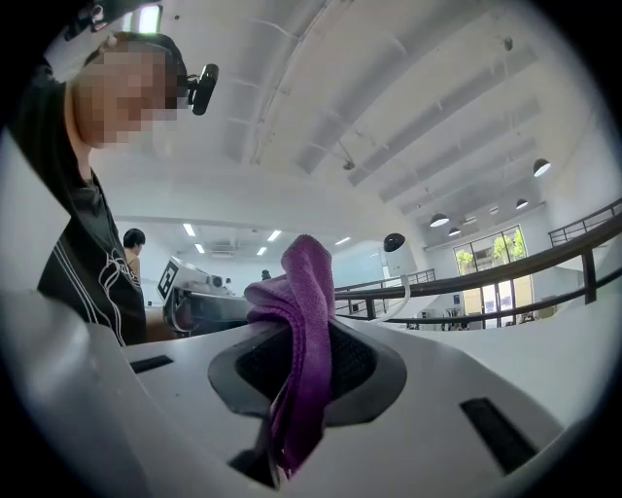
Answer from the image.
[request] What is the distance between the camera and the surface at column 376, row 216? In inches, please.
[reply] approximately 181.0 inches
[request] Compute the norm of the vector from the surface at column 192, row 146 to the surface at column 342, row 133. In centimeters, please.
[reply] approximately 268.1 centimeters
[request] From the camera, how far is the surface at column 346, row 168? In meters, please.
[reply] approximately 2.297 meters
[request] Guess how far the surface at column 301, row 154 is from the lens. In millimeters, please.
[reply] approximately 2792 millimeters
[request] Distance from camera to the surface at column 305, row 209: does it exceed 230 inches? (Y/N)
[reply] N
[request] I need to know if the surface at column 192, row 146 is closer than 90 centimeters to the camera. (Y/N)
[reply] N
